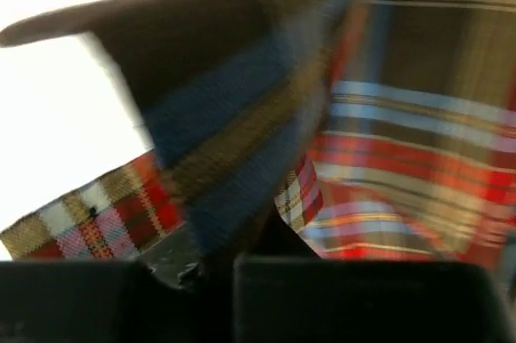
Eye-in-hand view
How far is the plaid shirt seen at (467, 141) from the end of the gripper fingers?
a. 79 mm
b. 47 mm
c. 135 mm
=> c. 135 mm
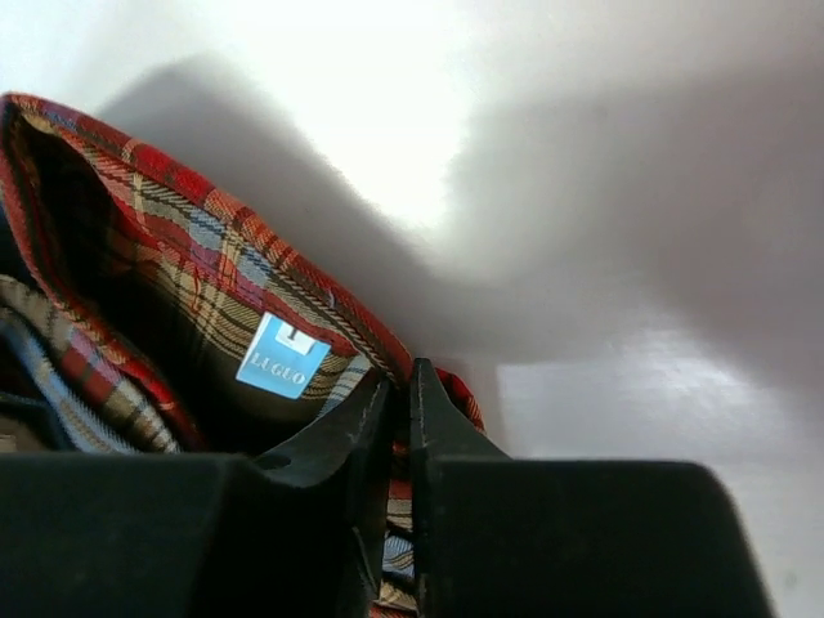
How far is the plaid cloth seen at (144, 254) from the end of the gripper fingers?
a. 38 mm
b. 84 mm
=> b. 84 mm
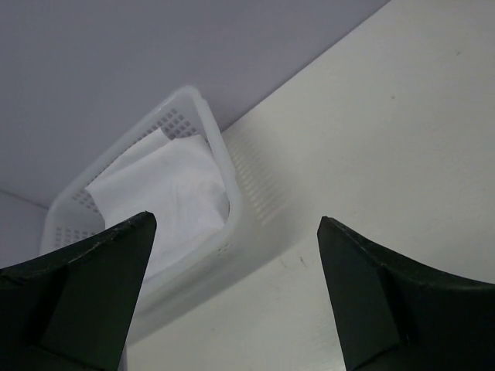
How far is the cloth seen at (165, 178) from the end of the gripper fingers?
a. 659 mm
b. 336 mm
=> b. 336 mm
